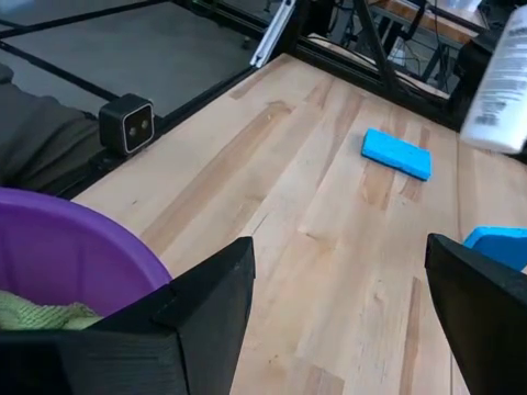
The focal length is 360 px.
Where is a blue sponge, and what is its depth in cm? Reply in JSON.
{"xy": [394, 153], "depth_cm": 51.7}
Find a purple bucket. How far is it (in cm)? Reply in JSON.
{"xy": [49, 252], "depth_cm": 15.5}
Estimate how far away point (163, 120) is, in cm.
42.5
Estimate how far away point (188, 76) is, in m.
2.214
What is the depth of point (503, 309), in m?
0.070
